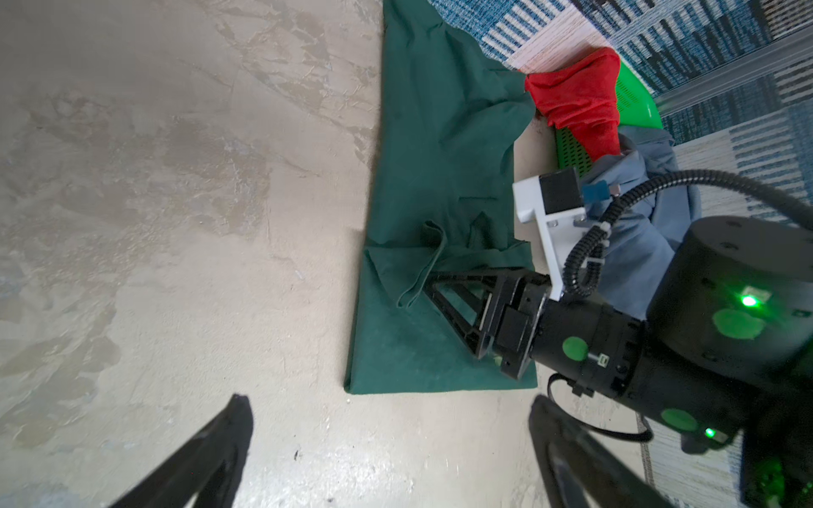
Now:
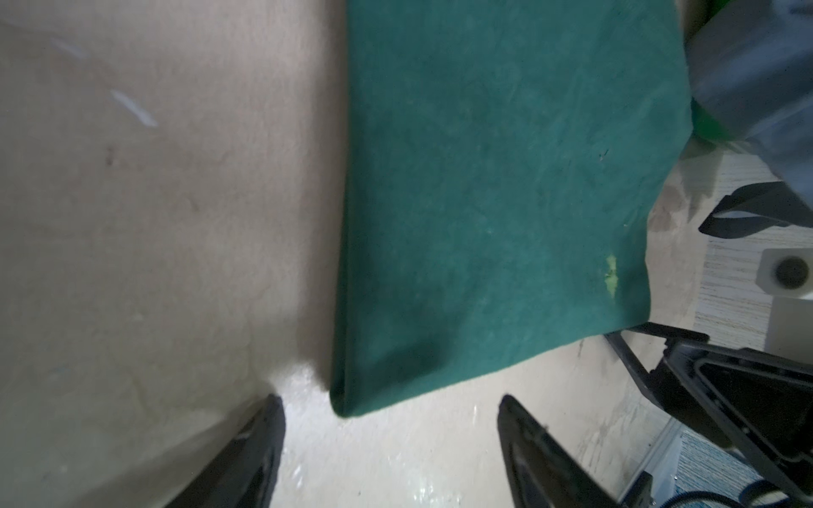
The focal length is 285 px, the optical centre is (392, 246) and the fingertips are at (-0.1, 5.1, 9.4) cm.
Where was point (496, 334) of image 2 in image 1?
[420, 372]
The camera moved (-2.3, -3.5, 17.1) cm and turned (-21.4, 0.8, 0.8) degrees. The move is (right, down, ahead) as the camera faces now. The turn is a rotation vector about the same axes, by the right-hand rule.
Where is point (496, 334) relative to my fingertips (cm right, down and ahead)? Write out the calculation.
Match in image 1: (420, 372)
Lens distortion: small
Corrected for the turn = (420, 372) rotated by (21.4, -0.8, -0.8) degrees = (415, 258)
Shift in x = 415 − 496 = -81 px
Pixels from centre = 415 − 392 = 23 px
Depth = (focal length × move right − pixels from centre × move ahead) ÷ shift = (285 × (-2.3) − 23 × 17.1) ÷ (-81) = (-655.5 − 393.3) ÷ (-81) = -1048.8 ÷ (-81) = 12.9 cm
Right of the camera ≈ 4.8 cm
Down from the camera ≈ 3.8 cm
Offset = (right, down, depth) − fingertips = (4.8, 3.8, 12.9) − (-0.1, 5.1, 9.4) = (4.9, -1.3, 3.5) cm
Would the fingertips close on that exact spot? no
